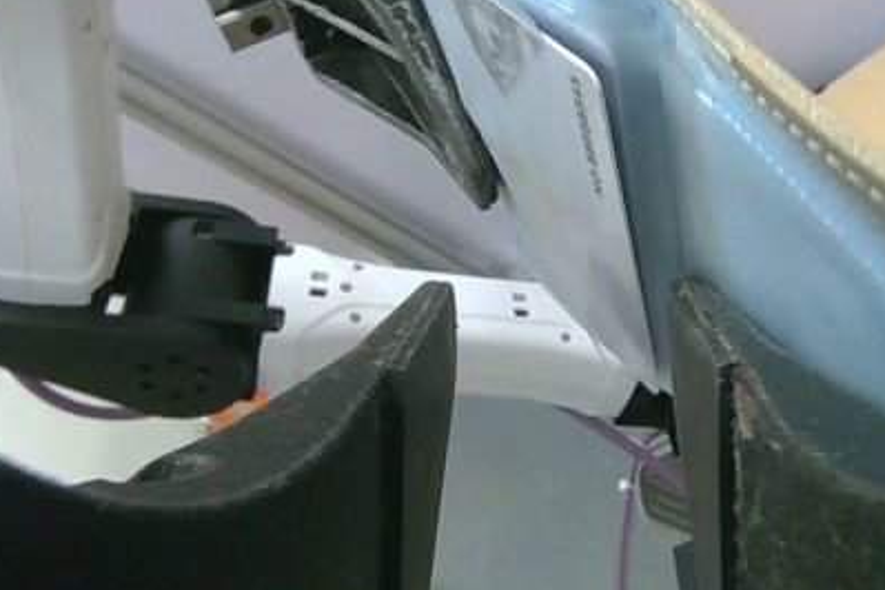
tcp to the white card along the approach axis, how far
22 millimeters ahead.
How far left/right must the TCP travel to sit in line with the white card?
I'd say 4 millimeters to the left.
